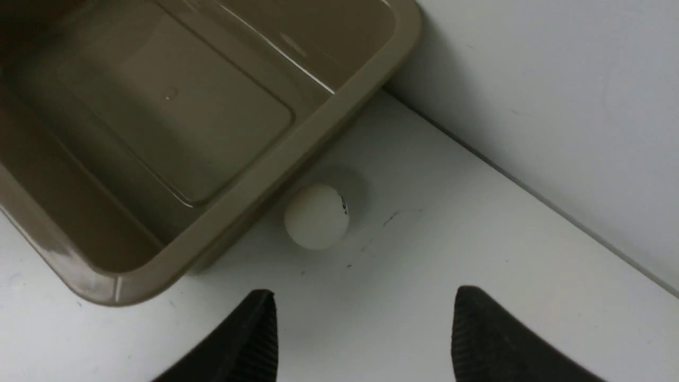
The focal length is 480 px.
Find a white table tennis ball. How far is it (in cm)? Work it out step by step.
Pixel: (316, 213)
Endpoints: (293, 194), (339, 240)
Size in pixels = sqrt((339 - 293)^2 + (240 - 194)^2) = 65 px
Actual size ≈ 3.9 cm
Depth = focal length * actual size / size in pixels = 480 * 3.9 / 65 = 28.8 cm
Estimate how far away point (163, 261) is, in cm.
21.9
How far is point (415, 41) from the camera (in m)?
0.27
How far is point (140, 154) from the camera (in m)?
0.35
